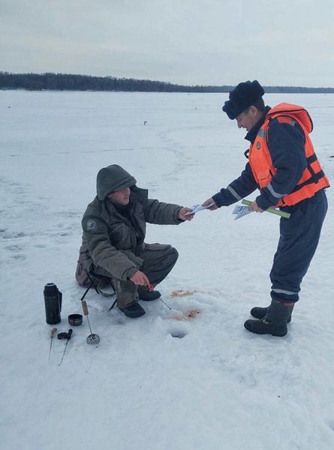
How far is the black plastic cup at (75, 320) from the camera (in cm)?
332.6
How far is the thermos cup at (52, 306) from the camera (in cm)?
328.3
